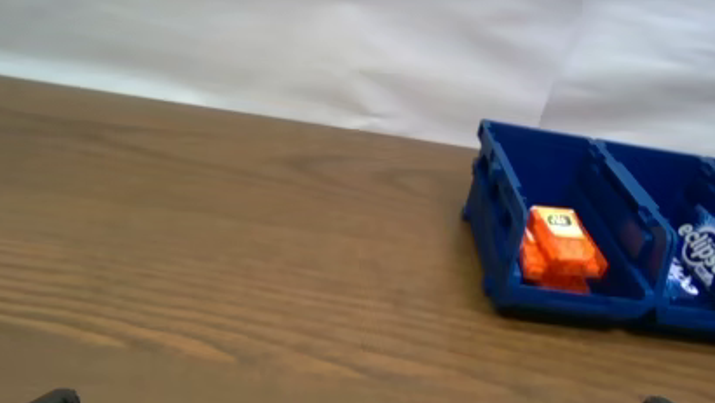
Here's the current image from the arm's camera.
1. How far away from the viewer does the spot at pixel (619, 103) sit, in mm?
603 millimeters
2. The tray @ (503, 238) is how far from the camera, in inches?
15.5 inches
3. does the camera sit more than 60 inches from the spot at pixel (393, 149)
no
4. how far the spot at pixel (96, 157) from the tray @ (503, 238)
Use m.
0.346 meters
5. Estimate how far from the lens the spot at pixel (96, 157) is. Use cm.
48.7 centimeters
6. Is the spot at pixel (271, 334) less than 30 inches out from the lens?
yes
